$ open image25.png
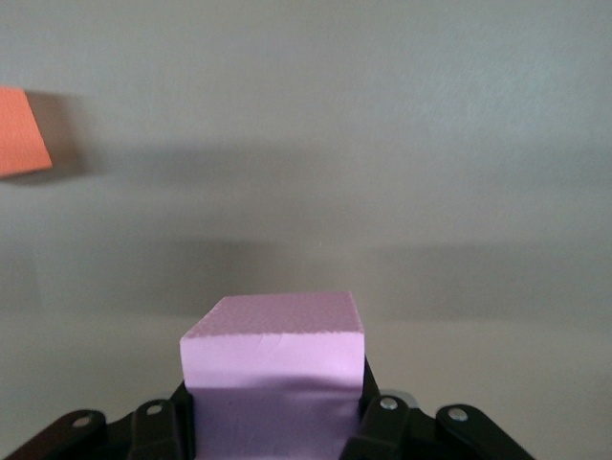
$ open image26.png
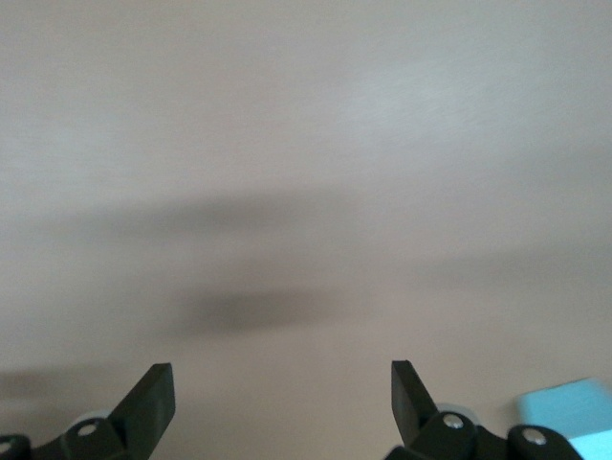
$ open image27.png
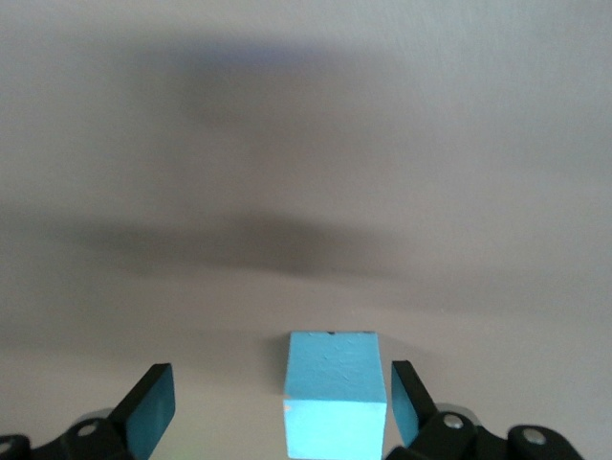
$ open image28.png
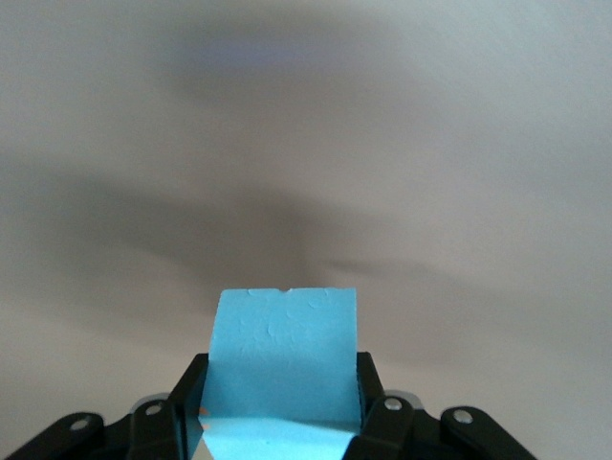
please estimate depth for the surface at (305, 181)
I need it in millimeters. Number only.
201
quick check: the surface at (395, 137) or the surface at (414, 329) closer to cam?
surface at (395, 137)
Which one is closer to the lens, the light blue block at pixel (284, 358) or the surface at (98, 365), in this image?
light blue block at pixel (284, 358)
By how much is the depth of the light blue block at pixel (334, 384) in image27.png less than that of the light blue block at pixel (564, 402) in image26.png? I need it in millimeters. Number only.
92
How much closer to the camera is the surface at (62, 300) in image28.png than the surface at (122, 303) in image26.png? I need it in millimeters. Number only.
59
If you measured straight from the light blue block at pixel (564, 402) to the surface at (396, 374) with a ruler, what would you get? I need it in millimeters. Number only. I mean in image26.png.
285
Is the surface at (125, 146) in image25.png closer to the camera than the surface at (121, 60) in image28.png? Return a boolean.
False
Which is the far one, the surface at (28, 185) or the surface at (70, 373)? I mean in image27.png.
surface at (70, 373)
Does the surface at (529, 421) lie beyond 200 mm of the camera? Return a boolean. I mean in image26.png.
True
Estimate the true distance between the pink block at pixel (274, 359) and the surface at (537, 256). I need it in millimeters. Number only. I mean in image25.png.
258
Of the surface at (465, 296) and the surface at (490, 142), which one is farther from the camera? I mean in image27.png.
surface at (465, 296)
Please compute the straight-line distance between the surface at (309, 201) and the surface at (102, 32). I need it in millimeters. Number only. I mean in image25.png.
193
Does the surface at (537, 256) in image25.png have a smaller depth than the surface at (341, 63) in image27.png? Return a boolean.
False
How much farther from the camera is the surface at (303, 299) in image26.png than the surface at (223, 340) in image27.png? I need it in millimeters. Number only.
48
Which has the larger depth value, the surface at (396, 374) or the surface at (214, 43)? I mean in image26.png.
surface at (214, 43)
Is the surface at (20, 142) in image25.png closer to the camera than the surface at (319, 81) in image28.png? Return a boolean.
False
